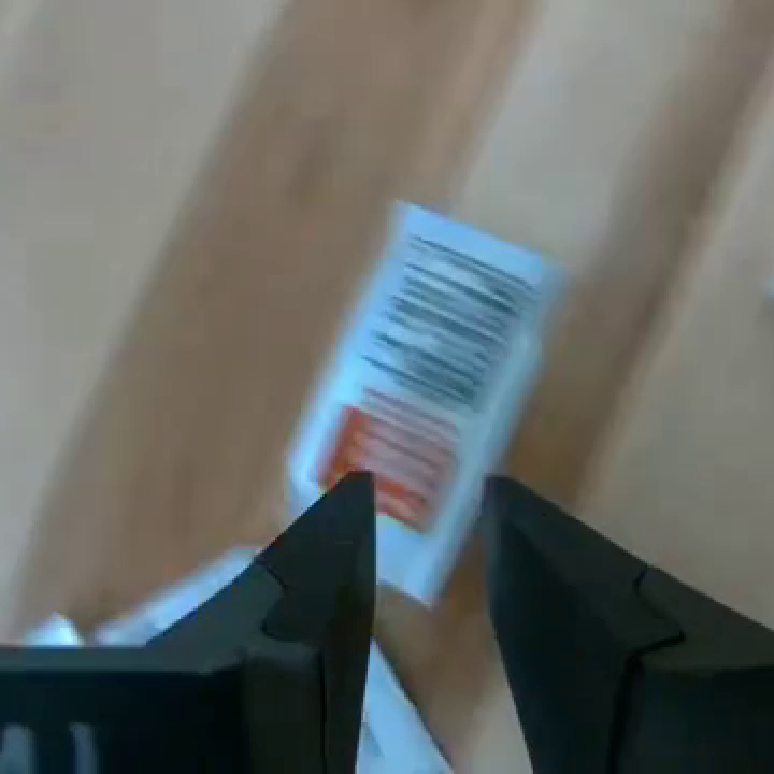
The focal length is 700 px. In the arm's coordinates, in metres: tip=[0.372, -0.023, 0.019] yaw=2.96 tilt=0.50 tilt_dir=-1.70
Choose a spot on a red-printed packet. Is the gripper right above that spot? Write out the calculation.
Red-printed packet: pixel (422, 392)
Going straight down, the gripper lands at: (435, 513)
Error right in the image ≈ -0.002 m
Error up in the image ≈ 0.021 m
Image right, in the arm's axes = (cos(yaw), sin(yaw)) = (cos(2.96), sin(2.96)) = (-0.984, 0.181)
Image up, in the arm's axes = (-sin(yaw), cos(yaw)) = (-0.181, -0.984)
Move = error right · image right + error up · image up = -0.002 · (-0.984, 0.181) + 0.021 · (-0.181, -0.984) = (-0.002, -0.021) m
Goal = tip + move = (0.372, -0.023) + (-0.002, -0.021) = (0.370, -0.044) m
Distance to move = √((-0.002)² + (-0.021)²) = 0.021 m
Lined up (within 0.02 m)? 0.021 ≥ 0.02, so no
